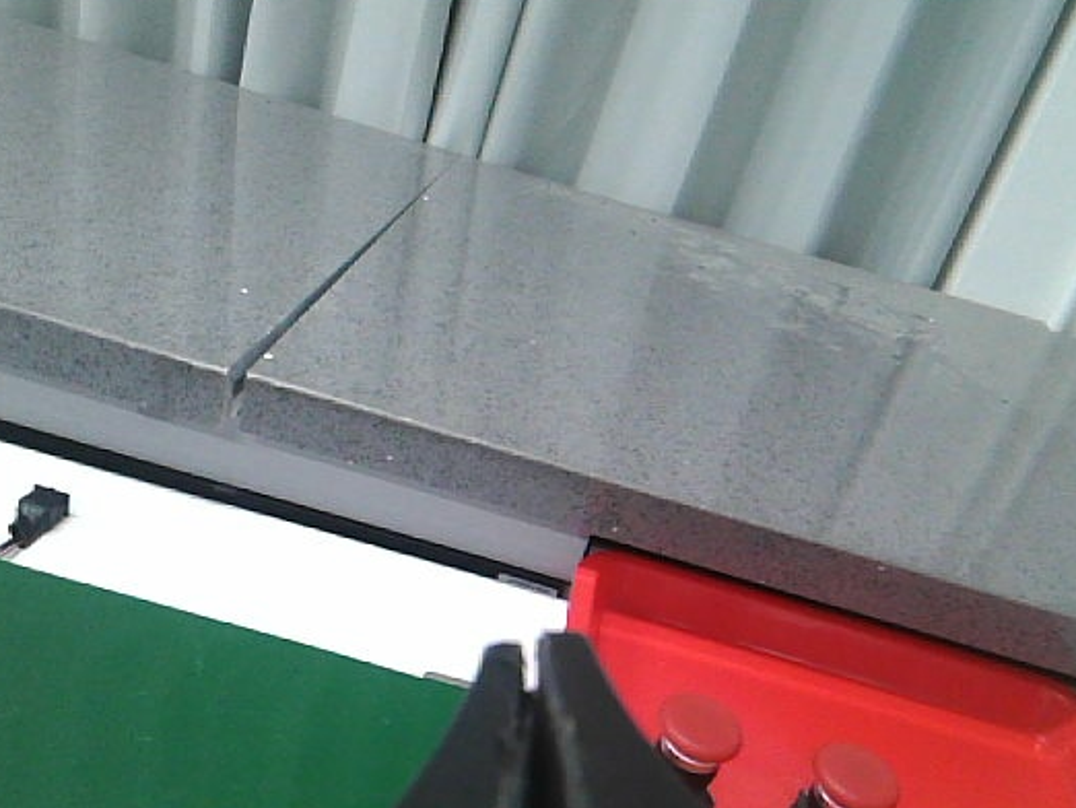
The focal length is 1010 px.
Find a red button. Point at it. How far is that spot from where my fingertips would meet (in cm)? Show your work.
Where the fingertips would meet: pixel (553, 719), depth ≈ 11.7 cm
Red button: pixel (701, 726), depth ≈ 45.0 cm
Ahead = object depth − fingertip depth = 45.0 − 11.7 = 33.3 cm
Right of the fingertips ≈ 7.4 cm
Down from the fingertips ≈ 9.5 cm
Straight-line distance = √(ahead² + right² + down²) = √(33.3² + 7.4² + 9.5²) = 35.4 cm
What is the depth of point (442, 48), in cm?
109.1
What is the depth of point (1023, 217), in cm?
110.0
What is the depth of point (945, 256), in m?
1.150
